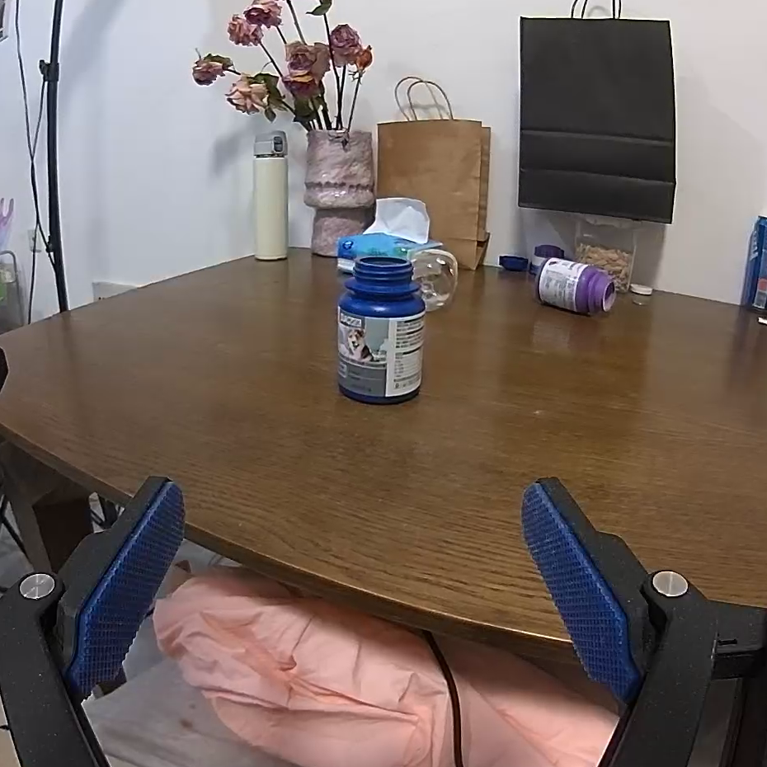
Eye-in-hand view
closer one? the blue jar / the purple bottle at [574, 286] The blue jar.
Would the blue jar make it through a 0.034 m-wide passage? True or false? False.
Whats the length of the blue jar 0.102 m.
